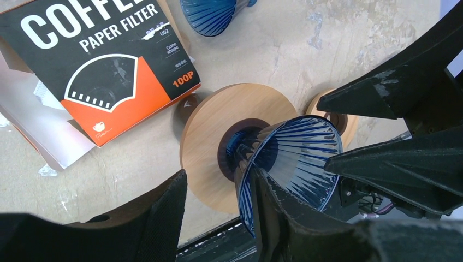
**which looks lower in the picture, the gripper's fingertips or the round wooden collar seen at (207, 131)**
the gripper's fingertips

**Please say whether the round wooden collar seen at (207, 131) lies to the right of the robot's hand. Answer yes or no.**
no

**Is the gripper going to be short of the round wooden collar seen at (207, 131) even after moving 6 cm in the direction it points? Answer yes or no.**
no

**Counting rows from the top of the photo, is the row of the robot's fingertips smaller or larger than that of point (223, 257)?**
smaller

